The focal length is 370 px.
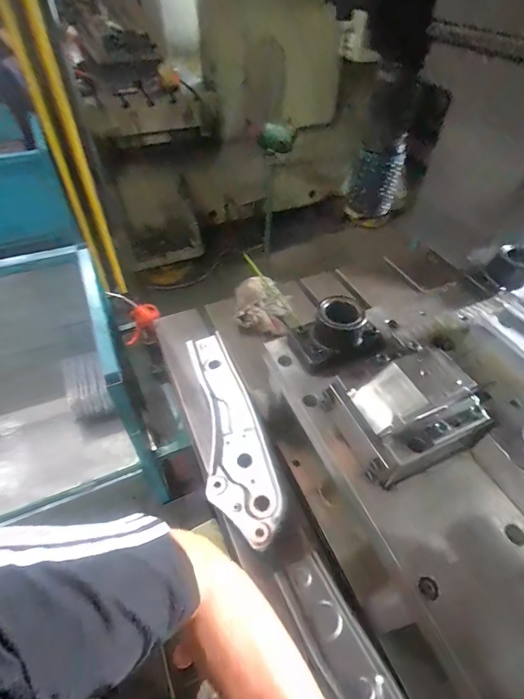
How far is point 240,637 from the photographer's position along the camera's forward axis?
0.282 m

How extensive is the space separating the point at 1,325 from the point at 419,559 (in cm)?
140.7

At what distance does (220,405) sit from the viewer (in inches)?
27.01

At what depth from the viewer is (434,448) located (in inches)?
15.38

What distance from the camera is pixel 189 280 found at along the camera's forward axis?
8.013 ft

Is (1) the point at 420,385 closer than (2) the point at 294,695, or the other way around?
(2) the point at 294,695

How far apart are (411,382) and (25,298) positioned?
127.9cm

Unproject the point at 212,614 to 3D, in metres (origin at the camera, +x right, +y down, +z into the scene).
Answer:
(-0.039, 0.208, 0.288)

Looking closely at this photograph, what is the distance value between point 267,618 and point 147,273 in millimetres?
2306

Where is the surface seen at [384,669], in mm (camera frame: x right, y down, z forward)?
(155, 404, 462)

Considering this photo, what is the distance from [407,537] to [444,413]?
0.492ft

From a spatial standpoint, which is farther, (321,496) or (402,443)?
(321,496)

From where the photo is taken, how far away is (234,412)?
67.0 centimetres

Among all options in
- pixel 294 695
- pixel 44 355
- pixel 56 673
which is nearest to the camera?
pixel 56 673

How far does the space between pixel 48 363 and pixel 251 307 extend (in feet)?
3.079

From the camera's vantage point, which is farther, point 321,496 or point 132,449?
point 132,449

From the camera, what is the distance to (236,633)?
0.931 feet

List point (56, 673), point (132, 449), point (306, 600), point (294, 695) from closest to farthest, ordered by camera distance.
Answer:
point (56, 673) → point (294, 695) → point (306, 600) → point (132, 449)

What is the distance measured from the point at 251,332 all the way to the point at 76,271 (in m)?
0.728

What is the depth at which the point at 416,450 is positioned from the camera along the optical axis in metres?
0.393

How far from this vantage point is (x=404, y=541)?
1.388ft

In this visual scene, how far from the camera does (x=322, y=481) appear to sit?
0.594m

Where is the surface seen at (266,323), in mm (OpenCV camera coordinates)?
(11, -65, 900)
